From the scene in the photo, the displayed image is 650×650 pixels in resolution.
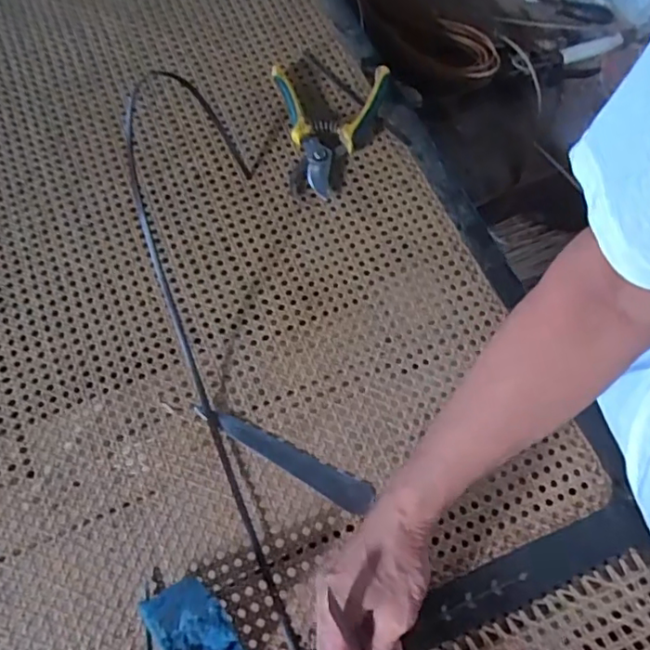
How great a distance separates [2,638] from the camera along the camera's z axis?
0.482 metres

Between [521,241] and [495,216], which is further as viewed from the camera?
[521,241]

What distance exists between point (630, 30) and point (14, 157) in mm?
852

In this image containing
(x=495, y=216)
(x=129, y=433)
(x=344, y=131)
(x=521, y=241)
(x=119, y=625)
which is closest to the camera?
(x=119, y=625)

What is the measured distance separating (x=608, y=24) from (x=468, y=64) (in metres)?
0.239

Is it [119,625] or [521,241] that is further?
[521,241]

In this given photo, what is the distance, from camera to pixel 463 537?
0.504 meters

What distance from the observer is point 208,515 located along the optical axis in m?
0.515

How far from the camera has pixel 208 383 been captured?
559 millimetres

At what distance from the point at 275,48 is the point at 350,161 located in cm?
19.1

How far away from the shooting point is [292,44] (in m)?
0.701

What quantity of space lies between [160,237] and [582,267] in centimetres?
43.2

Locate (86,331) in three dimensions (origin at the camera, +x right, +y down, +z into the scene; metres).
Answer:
(-0.244, 0.007, 0.580)

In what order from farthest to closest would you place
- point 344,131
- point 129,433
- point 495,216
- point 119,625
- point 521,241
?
1. point 521,241
2. point 495,216
3. point 344,131
4. point 129,433
5. point 119,625

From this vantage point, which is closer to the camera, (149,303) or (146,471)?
(146,471)

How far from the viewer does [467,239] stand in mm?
612

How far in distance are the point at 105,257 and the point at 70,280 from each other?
4.4cm

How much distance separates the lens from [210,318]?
58.2cm

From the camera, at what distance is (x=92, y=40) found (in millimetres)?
719

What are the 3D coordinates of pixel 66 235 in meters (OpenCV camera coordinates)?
(-0.284, -0.099, 0.622)

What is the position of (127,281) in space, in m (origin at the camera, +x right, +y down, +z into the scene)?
(-0.209, -0.046, 0.599)

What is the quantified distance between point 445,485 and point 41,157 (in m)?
0.579

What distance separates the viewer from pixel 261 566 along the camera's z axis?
1.635 feet
